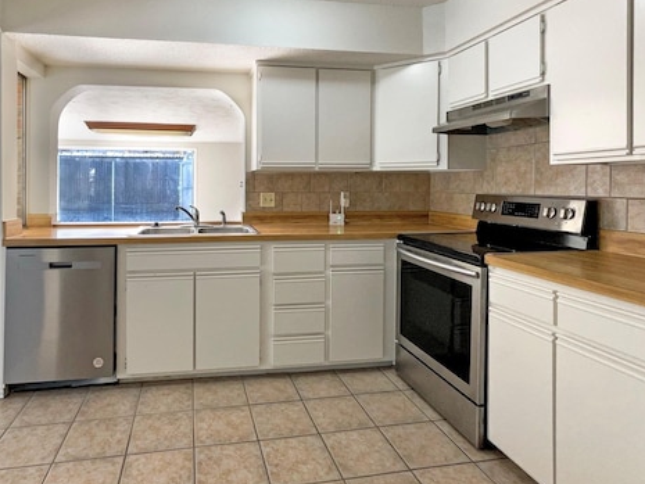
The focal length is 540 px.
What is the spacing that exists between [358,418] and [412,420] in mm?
264

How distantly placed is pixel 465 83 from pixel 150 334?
7.44ft

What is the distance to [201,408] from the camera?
9.34ft

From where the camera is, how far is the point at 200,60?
3.44m

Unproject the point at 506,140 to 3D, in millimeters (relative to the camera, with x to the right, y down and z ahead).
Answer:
(1070, -587, 3084)

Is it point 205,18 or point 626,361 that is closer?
point 626,361

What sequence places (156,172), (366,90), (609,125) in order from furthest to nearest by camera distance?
(156,172) → (366,90) → (609,125)

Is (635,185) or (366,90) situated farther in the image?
(366,90)

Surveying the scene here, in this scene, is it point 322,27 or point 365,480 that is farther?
point 322,27

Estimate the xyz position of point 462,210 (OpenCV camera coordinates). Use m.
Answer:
(0.93, -0.21, 3.56)

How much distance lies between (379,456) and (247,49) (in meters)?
2.30

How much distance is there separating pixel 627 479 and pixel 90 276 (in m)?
2.66

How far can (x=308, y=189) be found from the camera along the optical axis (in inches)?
152

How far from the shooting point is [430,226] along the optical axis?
12.4 ft

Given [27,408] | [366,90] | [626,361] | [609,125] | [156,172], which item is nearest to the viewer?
[626,361]

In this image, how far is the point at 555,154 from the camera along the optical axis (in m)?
2.27

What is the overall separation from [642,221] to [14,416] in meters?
3.01

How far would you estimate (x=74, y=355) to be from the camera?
3071 millimetres

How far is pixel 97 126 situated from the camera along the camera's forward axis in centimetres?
782

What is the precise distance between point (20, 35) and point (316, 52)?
62.7 inches

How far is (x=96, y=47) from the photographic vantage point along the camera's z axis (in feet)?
10.4

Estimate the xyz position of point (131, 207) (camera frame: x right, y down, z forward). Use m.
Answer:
(-3.07, -0.56, 8.86)

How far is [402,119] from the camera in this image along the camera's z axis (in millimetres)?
3383
